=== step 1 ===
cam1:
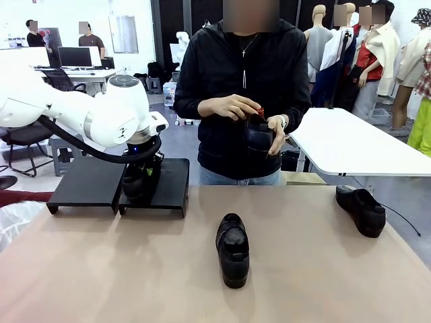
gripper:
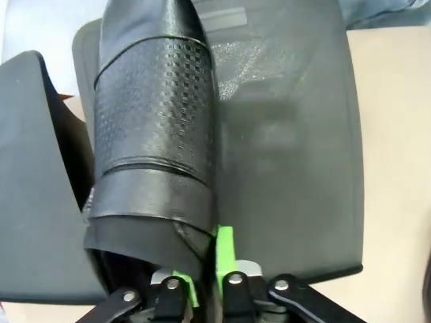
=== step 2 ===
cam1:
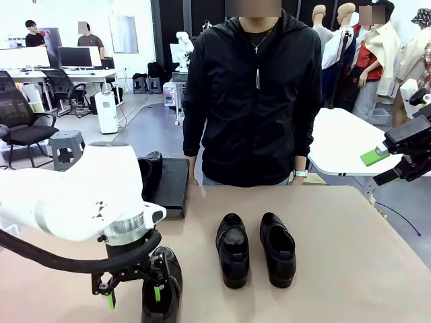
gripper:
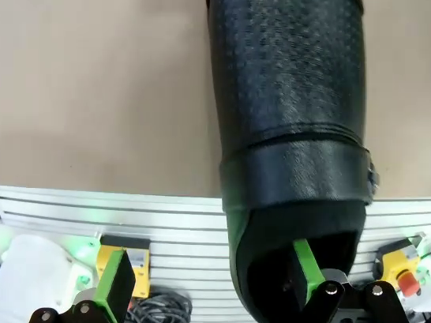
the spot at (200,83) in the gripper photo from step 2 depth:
16.6 centimetres
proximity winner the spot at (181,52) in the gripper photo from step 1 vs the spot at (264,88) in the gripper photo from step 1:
the spot at (181,52) in the gripper photo from step 1
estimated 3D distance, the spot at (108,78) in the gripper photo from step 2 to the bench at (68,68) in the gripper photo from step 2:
2.7 centimetres
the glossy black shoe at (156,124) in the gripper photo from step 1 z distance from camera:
12.8 centimetres
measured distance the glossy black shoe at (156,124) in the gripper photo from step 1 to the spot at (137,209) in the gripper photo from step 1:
4.0 centimetres
